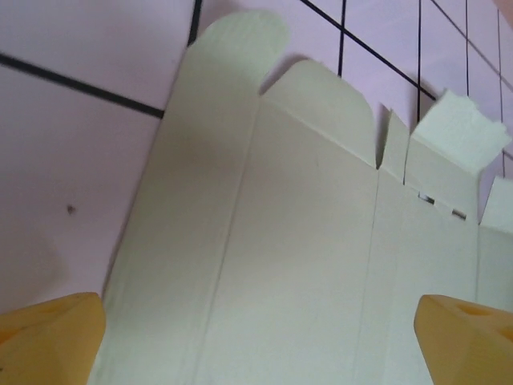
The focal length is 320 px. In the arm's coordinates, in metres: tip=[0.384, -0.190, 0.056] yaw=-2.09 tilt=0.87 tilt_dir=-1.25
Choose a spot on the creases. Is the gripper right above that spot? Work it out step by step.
Creases: at (226, 244)
Going straight down, the gripper lands at: (188, 289)
Gap right in the image ≈ 0.017 m
Gap up in the image ≈ 0.018 m
Image right, in the arm's axes = (cos(yaw), sin(yaw)) = (cos(-2.09), sin(-2.09)) = (-0.496, -0.868)
Image up, in the arm's axes = (-sin(yaw), cos(yaw)) = (0.868, -0.496)
Move = gap right × image right + gap up × image up = 0.017 × (-0.496, -0.868) + 0.018 × (0.868, -0.496) = (0.007, -0.024) m
New position = tip + move = (0.384, -0.190) + (0.007, -0.024) = (0.391, -0.214) m
Distance to move = √(0.007² + (-0.024)²) = 0.025 m
Lined up (within 0.02 m)? 0.025 ≥ 0.02, so no
